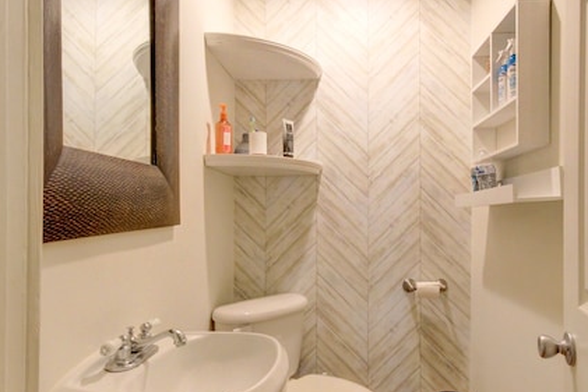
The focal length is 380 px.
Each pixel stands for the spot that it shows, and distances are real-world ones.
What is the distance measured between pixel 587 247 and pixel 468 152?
4.05ft

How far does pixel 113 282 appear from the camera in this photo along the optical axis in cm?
101

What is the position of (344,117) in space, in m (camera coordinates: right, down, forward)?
(0.26, -0.39, 1.92)

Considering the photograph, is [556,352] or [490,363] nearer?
[556,352]

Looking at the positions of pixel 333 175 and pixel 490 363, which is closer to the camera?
pixel 490 363

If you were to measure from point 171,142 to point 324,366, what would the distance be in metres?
1.27

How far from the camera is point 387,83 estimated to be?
6.24ft

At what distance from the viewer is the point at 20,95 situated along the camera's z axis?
388 mm

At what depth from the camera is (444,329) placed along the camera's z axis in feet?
5.72

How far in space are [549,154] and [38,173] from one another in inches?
49.7

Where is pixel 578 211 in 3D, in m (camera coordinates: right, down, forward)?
(0.57, 0.03, 0.68)

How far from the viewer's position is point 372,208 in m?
1.86

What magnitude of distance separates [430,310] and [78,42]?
5.53ft

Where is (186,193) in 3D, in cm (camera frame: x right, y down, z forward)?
(-38, 0, 144)

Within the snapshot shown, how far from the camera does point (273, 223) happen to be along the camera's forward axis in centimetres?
193

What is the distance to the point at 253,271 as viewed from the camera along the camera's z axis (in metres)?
1.92

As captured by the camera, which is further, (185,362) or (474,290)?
(474,290)

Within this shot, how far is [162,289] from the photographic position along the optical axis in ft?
4.10

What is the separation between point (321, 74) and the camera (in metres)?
1.95

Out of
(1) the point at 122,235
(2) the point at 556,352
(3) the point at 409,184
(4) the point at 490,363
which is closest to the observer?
(2) the point at 556,352

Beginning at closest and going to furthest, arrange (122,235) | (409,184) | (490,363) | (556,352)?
(556,352), (122,235), (490,363), (409,184)

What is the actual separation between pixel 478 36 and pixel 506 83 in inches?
24.1

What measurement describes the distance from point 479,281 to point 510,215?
429mm
